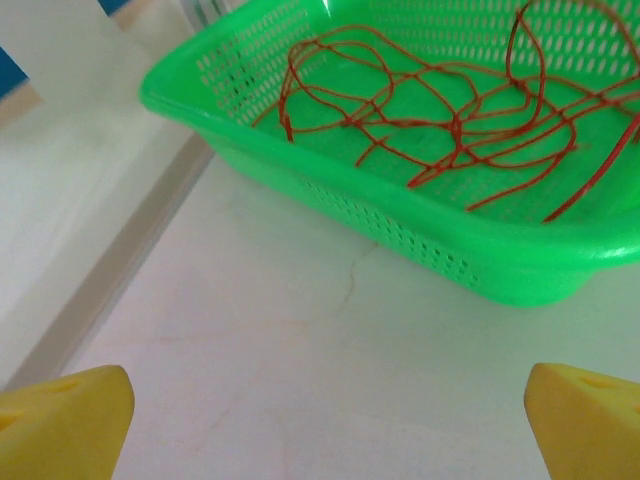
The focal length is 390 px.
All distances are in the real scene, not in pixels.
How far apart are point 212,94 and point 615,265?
1.107ft

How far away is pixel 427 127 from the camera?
1.041 ft

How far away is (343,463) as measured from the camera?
0.596 feet

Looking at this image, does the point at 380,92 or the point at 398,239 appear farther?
the point at 380,92

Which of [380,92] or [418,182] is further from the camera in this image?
[380,92]

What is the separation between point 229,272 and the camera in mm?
283

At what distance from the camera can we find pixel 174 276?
297 mm

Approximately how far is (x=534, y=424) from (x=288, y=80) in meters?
0.384

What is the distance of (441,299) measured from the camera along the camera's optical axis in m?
0.220

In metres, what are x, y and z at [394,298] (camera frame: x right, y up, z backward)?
(0.043, -0.035, -0.230)

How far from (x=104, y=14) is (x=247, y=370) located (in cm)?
35.5

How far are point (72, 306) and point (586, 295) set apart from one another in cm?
37.4

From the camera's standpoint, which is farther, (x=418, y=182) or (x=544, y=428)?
(x=418, y=182)

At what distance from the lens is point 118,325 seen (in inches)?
11.08

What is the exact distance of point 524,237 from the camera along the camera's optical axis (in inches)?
4.75

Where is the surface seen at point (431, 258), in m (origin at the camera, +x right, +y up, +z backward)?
(0.059, -0.010, -0.208)

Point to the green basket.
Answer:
[421, 240]

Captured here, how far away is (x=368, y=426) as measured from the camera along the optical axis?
18.9cm
